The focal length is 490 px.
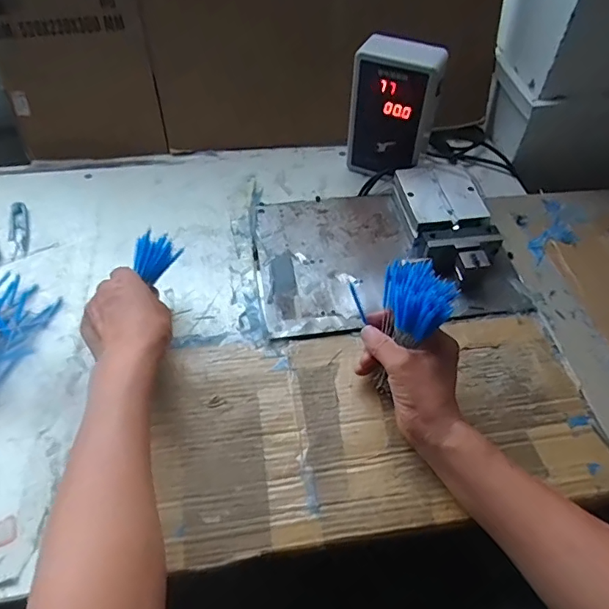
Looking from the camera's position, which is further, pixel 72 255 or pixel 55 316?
pixel 72 255

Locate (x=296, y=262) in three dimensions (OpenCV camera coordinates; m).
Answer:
(-0.010, -0.054, 0.628)

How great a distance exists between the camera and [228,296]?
1.989 feet

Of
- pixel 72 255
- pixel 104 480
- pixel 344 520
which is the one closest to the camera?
pixel 104 480

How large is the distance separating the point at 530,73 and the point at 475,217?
26.1cm

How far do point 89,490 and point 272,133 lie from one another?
2.176 ft

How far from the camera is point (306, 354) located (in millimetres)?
550

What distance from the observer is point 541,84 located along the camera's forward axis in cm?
68.3

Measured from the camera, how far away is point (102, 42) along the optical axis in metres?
0.718

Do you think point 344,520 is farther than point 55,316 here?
No

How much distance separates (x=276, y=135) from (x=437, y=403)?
560mm

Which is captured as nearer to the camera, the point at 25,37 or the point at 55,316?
the point at 55,316

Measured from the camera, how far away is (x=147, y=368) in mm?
401

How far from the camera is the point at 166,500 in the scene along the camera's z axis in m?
0.446

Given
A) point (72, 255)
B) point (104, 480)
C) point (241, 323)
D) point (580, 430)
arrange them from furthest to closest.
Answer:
point (72, 255), point (241, 323), point (580, 430), point (104, 480)

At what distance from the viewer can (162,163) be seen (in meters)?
0.775

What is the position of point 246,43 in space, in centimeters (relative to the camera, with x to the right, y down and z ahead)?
(-8.9, -39.8, 75.0)

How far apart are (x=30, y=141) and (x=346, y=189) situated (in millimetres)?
507

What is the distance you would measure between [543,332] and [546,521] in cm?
24.7

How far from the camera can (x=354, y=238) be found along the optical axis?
0.659 meters

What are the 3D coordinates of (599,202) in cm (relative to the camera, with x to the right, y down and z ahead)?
(42.6, -14.7, 70.9)

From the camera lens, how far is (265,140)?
0.824m

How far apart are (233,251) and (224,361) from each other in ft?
0.575
